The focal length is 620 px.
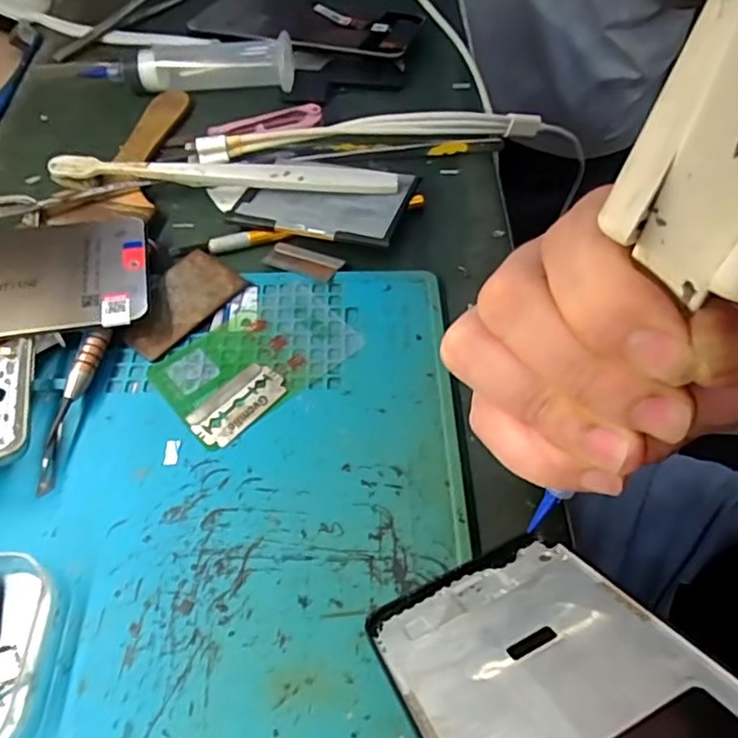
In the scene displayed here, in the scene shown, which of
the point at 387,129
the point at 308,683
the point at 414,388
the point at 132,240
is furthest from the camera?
the point at 387,129

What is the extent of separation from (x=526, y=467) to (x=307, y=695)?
10.6 cm

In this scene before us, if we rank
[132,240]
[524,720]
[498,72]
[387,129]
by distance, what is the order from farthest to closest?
[498,72]
[387,129]
[132,240]
[524,720]

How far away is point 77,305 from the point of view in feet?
0.891

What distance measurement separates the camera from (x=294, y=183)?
1.065 feet

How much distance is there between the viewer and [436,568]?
0.737ft

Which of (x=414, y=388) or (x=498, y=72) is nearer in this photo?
(x=414, y=388)

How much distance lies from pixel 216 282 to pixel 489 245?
5.54 inches

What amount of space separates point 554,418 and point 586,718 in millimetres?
74

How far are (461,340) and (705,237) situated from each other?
0.065m

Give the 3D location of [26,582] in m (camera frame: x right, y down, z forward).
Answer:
(-0.121, 0.075, 0.218)

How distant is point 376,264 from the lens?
31.2 cm

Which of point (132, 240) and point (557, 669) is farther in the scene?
point (132, 240)

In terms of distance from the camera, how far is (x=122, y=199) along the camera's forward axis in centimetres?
33.0

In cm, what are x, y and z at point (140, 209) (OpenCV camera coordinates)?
(-12.1, -8.4, 32.6)

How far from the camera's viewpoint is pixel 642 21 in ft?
2.020

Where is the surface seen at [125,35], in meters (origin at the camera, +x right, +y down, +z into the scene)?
(-0.173, -0.237, 0.438)

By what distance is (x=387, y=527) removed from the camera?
234 millimetres

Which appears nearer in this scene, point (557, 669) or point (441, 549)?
point (557, 669)

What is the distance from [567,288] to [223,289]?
19.5 cm

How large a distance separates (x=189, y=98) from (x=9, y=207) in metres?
0.138

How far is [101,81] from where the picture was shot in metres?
0.396

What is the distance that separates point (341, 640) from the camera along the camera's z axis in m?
0.211
